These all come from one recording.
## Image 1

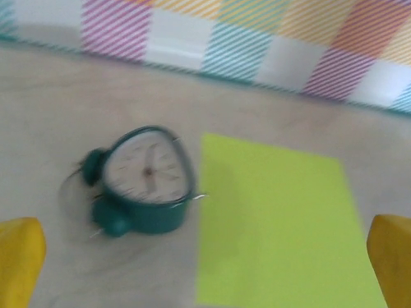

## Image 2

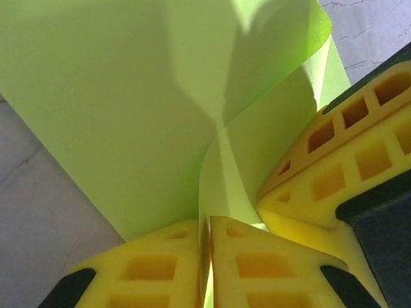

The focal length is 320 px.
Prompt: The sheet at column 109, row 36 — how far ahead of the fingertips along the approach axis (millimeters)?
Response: 9 millimetres.

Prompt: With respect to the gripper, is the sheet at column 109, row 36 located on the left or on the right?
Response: Left.

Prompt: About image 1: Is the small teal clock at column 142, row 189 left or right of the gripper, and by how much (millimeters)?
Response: Left: 50 millimetres.

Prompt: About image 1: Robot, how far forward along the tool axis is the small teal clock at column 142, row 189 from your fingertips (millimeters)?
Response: 145 millimetres.

